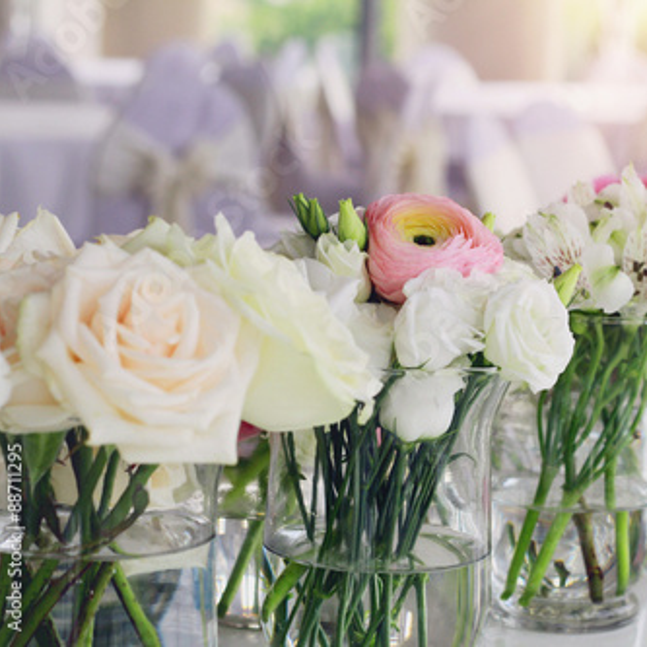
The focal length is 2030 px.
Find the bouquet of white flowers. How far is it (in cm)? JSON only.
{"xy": [618, 366], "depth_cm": 89.8}
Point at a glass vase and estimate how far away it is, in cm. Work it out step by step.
Position in the image: (583, 480)
Endpoints: (544, 628), (626, 317)
Size in the image = sqrt((626 - 544)^2 + (628 - 317)^2) = 322 px
Physical size: about 14.4 cm
Distance from the camera = focal length * physical size / size in the image = 2030 * 14.4 / 322 = 90.8 cm
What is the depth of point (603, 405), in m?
0.896
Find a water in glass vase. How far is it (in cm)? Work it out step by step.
Position in the image: (407, 616)
Endpoints: (267, 618), (486, 603)
Size in the image = sqrt((486 - 267)^2 + (618 - 603)^2) = 220 px
Physical size: about 8.5 cm
Distance from the camera = focal length * physical size / size in the image = 2030 * 8.5 / 220 = 78.4 cm
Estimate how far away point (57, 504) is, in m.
0.724
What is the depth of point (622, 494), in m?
0.921
